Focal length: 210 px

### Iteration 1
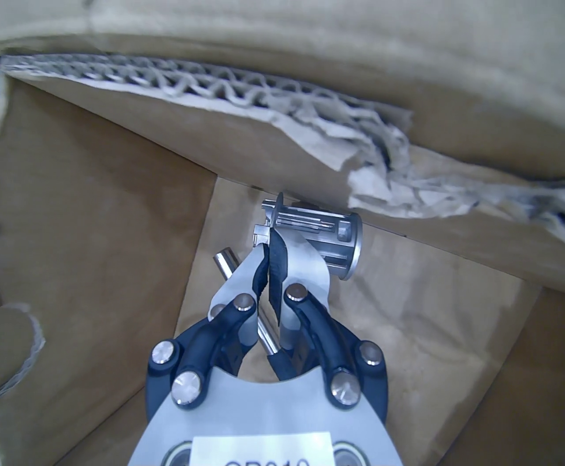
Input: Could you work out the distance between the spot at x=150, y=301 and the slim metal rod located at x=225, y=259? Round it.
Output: 7cm
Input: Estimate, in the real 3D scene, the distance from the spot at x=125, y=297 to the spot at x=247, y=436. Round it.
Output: 14cm
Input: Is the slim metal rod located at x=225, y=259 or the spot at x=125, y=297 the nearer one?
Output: The spot at x=125, y=297

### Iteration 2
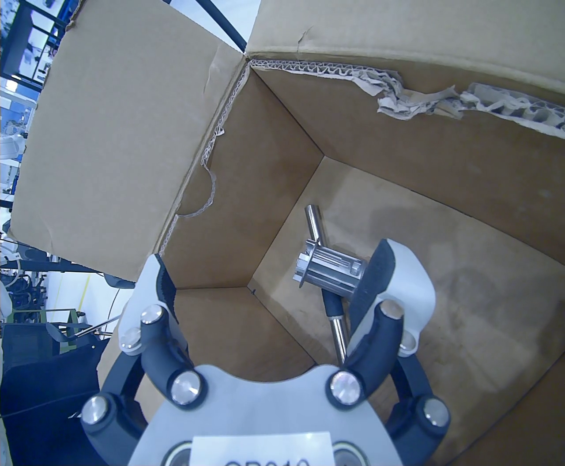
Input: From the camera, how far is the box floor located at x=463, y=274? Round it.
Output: 18cm
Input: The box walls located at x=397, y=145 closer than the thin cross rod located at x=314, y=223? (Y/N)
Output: Y

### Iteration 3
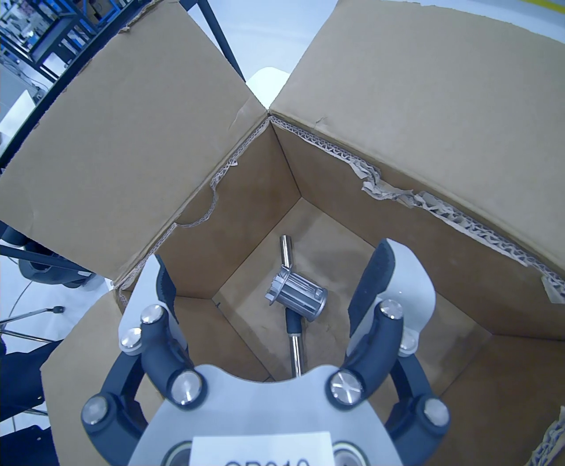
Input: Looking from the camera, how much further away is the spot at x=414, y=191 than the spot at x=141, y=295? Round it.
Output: 5cm
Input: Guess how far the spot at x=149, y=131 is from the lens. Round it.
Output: 18cm
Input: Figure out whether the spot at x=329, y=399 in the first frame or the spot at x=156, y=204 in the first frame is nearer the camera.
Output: The spot at x=329, y=399 in the first frame
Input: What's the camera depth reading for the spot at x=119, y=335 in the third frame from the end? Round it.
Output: 15cm
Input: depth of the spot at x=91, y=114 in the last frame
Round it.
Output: 16cm
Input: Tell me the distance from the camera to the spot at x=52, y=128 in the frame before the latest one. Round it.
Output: 15cm
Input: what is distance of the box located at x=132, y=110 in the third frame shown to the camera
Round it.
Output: 17cm
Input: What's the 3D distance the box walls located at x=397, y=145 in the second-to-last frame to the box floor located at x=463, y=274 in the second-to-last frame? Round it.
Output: 13cm
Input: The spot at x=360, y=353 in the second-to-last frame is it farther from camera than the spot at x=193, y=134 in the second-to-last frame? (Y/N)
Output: N
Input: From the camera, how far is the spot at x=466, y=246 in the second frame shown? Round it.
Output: 19cm
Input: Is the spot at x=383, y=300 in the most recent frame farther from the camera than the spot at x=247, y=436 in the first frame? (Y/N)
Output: Y
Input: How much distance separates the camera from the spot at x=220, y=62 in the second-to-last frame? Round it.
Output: 16cm
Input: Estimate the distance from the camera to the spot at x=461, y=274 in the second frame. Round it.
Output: 18cm
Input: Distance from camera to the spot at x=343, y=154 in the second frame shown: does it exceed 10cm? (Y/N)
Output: Y
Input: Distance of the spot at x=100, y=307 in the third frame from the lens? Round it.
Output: 20cm
